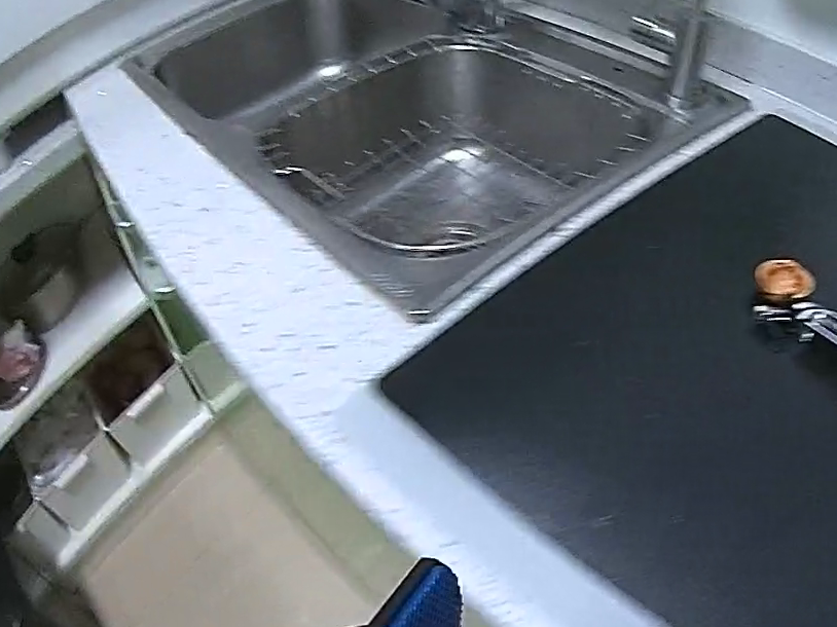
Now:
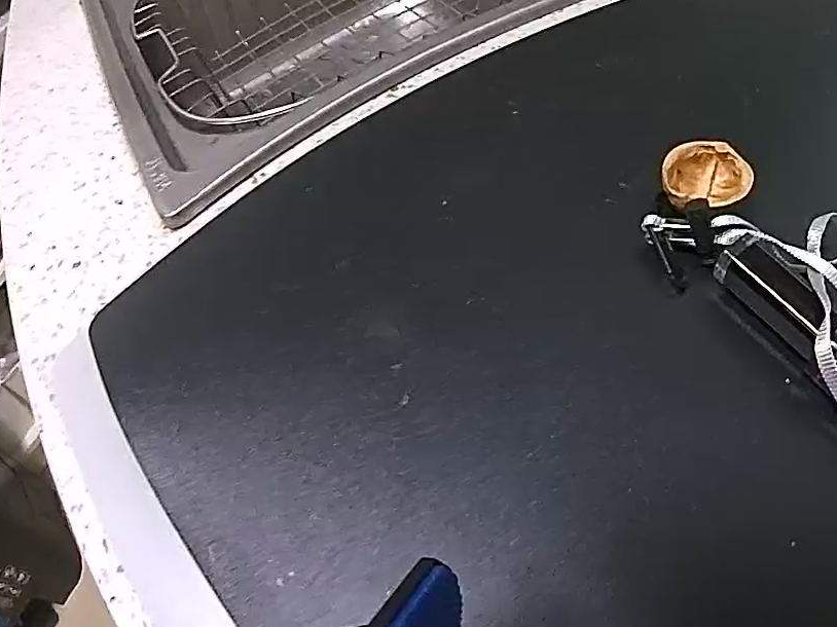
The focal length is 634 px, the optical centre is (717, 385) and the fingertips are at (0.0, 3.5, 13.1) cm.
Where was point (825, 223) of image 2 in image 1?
out of view
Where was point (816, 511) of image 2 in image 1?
out of view
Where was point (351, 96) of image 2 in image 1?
[528, 234]
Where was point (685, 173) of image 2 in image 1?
[771, 279]
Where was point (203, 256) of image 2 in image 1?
[461, 340]
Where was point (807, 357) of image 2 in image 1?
out of view
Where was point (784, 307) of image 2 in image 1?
out of view
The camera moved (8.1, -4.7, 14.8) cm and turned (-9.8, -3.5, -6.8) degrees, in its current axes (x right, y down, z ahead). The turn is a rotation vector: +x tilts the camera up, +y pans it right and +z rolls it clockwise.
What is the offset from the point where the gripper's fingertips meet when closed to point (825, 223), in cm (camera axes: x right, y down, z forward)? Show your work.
Match in image 1: out of view, so can't triangulate
Depth ≈ 22.7 cm
Right of the camera ≈ 4.0 cm
Down from the camera ≈ -6.0 cm
Offset = (right, down, depth) - fingertips = (4.0, -6.0, 22.7) - (0.0, 3.5, 13.1) = (4.0, -9.5, 9.6) cm
Is that point where the fingertips would close? no
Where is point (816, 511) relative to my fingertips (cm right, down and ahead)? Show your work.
Match in image 1: out of view, so can't triangulate
Depth ≈ 19.1 cm
Right of the camera ≈ 3.1 cm
Down from the camera ≈ 3.9 cm
Offset = (right, down, depth) - fingertips = (3.1, 3.9, 19.1) - (0.0, 3.5, 13.1) = (3.1, 0.4, 6.0) cm
Is that point where the fingertips would close? no
